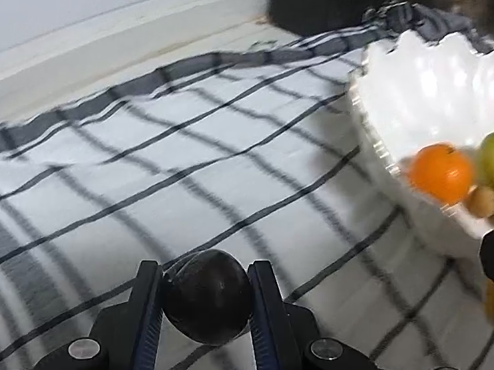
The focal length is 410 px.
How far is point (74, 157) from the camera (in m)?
0.32
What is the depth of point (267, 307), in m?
0.10
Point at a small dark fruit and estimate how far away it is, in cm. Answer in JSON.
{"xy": [208, 296], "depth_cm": 10.6}
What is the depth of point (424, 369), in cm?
18.4
